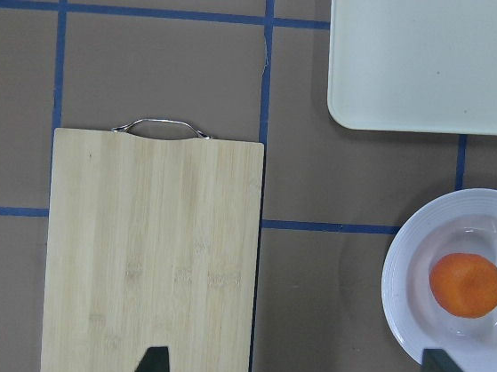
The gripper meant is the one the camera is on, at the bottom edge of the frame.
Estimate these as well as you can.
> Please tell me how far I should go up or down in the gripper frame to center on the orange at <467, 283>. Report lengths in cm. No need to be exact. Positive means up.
-5
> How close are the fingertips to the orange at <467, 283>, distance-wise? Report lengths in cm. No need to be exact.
35
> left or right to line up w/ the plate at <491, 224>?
right
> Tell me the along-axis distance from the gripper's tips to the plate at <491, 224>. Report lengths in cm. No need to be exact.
33
